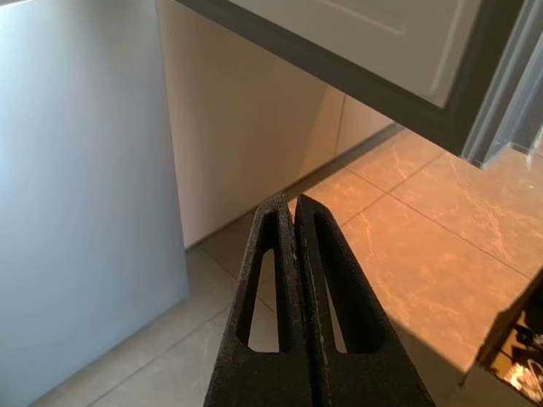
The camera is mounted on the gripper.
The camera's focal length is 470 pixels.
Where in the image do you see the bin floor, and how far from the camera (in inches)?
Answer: not in view
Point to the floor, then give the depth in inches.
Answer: [440, 253], 50.6 inches
